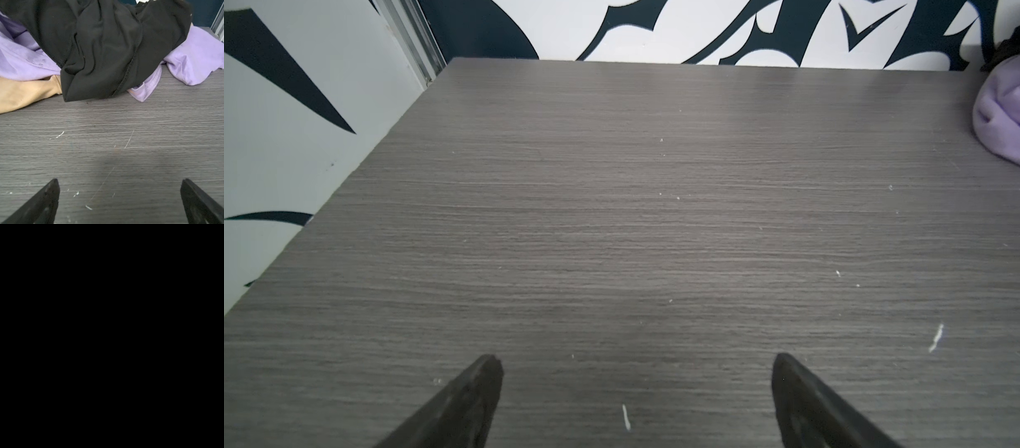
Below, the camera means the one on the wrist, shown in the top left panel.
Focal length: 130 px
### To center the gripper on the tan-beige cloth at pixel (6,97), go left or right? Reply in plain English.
Measured against the claw, the tan-beige cloth at pixel (6,97) lies left.

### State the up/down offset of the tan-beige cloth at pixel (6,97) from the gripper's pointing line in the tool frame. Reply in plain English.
In the eye-in-hand camera, the up/down gap between the gripper's aim and the tan-beige cloth at pixel (6,97) is 24 mm up.

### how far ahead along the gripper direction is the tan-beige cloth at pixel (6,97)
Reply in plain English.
In the pointing direction, the distance still to close between the jaws and the tan-beige cloth at pixel (6,97) is 116 mm.

